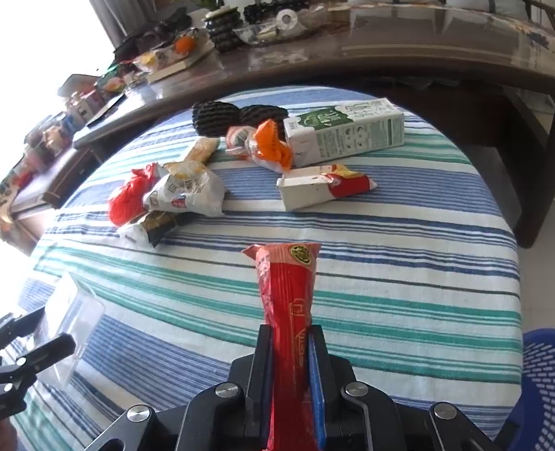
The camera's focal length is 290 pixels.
Question: The surface at (203, 157) or the surface at (247, 226), which one's closer?
Answer: The surface at (247, 226).

Question: Which is farther away in this picture, the surface at (495, 292) or the surface at (68, 97)?
Answer: The surface at (68, 97).

Question: Give the depth of the surface at (84, 163) relative to the camera.
Answer: 860 mm.

Question: the depth at the surface at (75, 327)?
Answer: 175 mm.

